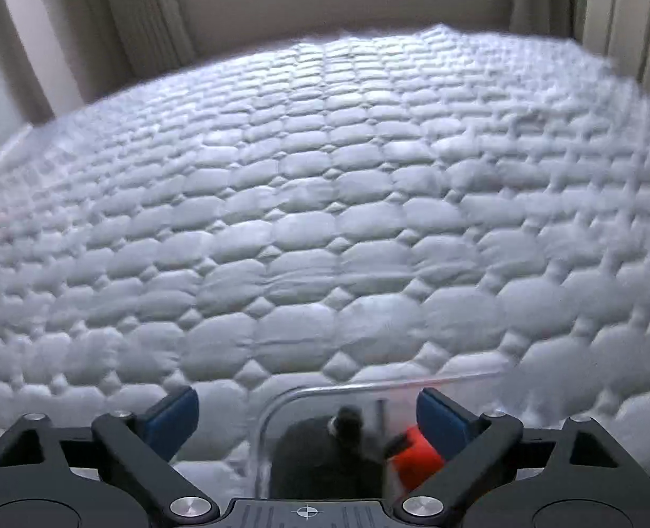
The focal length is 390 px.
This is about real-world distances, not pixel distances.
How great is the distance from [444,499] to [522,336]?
0.897 ft

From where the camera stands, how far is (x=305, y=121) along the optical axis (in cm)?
62.4

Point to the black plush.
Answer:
(327, 455)

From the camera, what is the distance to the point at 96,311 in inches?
15.06

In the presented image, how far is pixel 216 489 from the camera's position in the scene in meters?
0.240

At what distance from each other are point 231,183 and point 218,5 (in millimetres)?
1596

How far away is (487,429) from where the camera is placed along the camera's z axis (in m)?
0.083

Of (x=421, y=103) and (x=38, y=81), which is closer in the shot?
(x=421, y=103)

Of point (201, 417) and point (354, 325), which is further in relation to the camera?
point (354, 325)

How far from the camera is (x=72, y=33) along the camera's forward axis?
125.6cm

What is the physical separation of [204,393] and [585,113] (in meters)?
0.729

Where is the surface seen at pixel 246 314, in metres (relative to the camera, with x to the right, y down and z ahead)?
(-0.071, 0.046, 0.353)

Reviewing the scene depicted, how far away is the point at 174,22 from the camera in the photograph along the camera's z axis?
5.057 feet

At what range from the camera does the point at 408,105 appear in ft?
2.034

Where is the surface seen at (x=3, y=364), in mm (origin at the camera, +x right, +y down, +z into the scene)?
(-385, 112, 345)

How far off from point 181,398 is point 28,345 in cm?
38.8

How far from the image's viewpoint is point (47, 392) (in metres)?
0.312

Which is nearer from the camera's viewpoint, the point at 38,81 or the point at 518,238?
the point at 518,238
